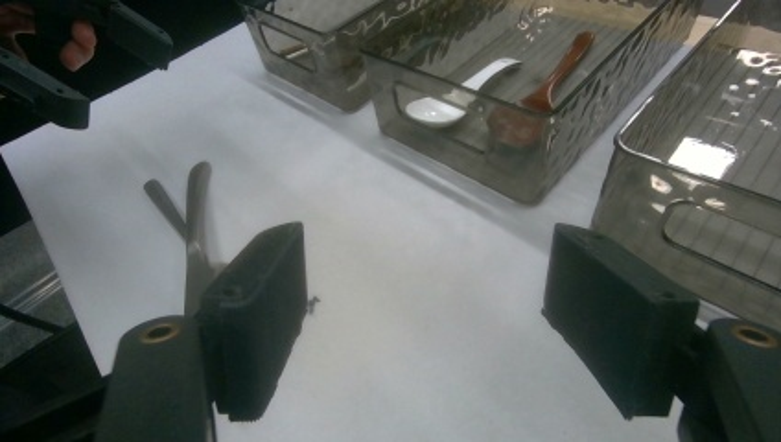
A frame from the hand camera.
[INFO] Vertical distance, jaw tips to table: 125mm
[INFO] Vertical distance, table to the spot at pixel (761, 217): 70mm
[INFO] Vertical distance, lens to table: 217mm
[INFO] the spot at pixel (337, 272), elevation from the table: 0mm
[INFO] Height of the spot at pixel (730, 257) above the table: 0mm
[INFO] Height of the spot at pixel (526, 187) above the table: 19mm
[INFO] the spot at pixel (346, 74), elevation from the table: 37mm
